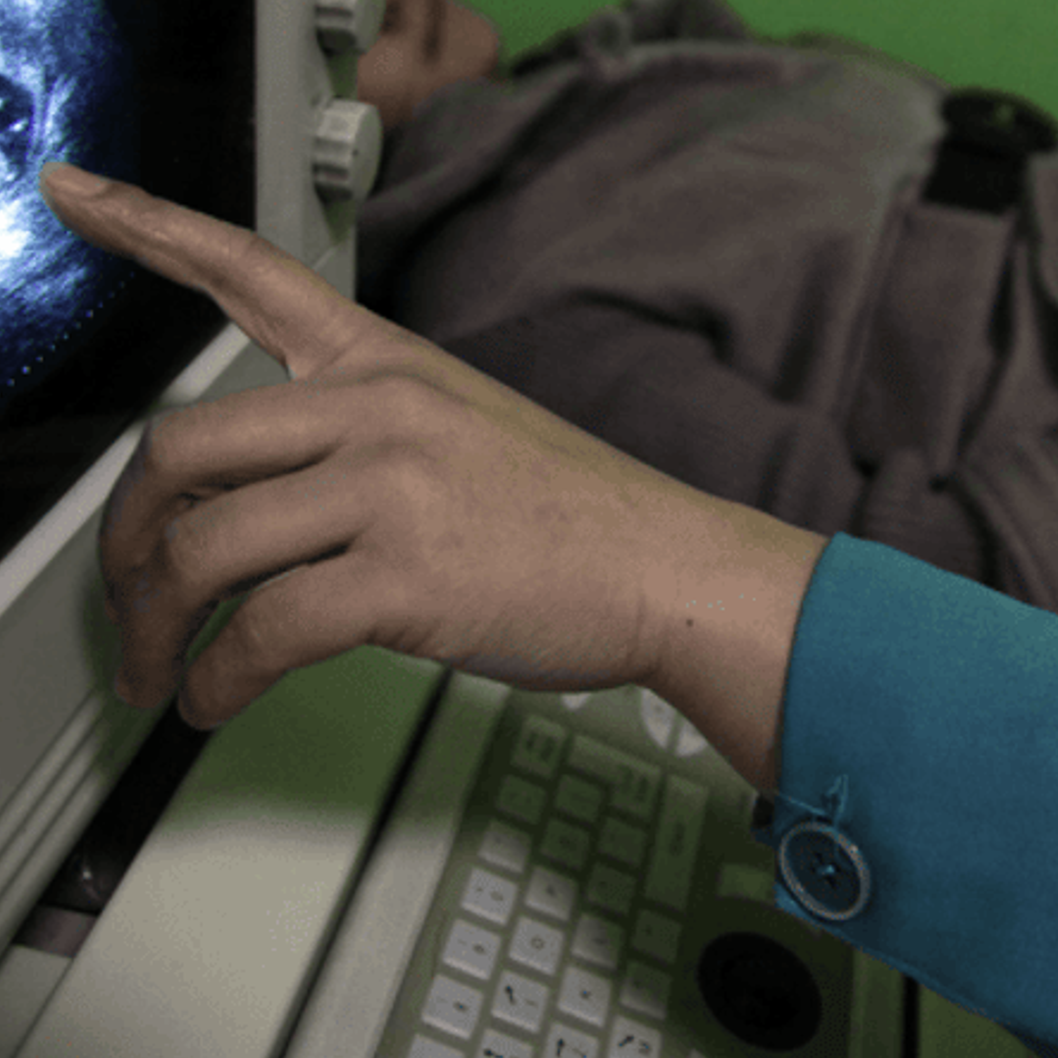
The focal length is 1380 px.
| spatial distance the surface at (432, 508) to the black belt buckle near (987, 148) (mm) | 515 |
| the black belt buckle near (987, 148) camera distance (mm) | 724 |
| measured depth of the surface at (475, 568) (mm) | 302 |
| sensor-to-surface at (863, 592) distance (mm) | 325 |
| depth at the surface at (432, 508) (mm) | 298 |
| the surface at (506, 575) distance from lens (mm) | 305 |
